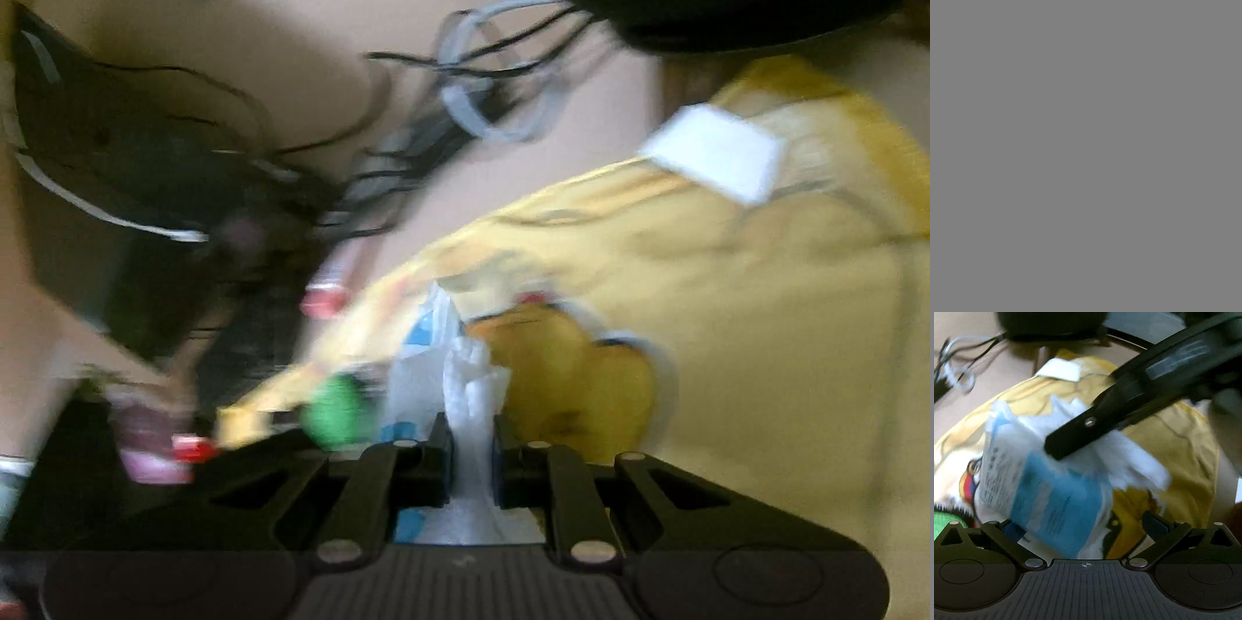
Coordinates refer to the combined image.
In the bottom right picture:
depth of the yellow printed cushion at <1180, 444>
(Unit: inches)
Answer:
8.3 in
So is the spot at <958, 377> further from the camera than 4 in, would you say? Yes or no?
Answer:
yes
Find the real distance, not the image one, between the spot at <1081, 382> and the white label at <1059, 370>. (Unit: inches)
Answer:
1.5 in
Nearer to camera: the spot at <966, 419>, or the white label at <1059, 370>?
Answer:
the spot at <966, 419>
Can you estimate how far the yellow printed cushion at <1180, 444> is from the spot at <966, 419>? (Unit: inches)
Answer:
11.6 in
Work out which of the spot at <1091, 557> and the spot at <1004, 394> is closer to the camera.
Answer:
the spot at <1091, 557>
Distance of the spot at <1037, 346> from the lens? (Unit: inches)
Answer:
8.9 in
